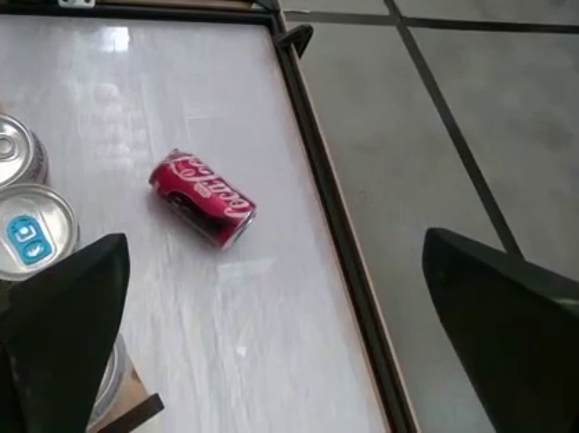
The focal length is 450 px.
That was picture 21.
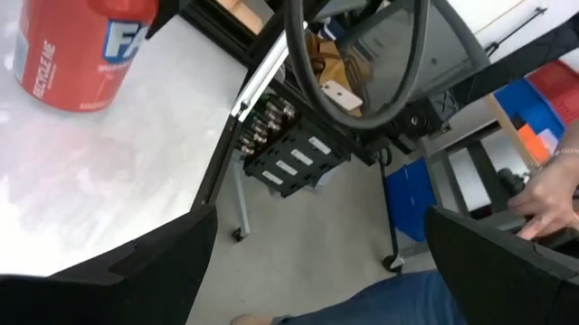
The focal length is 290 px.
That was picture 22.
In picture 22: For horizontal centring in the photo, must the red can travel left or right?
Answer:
right
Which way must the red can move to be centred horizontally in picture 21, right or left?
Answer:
right
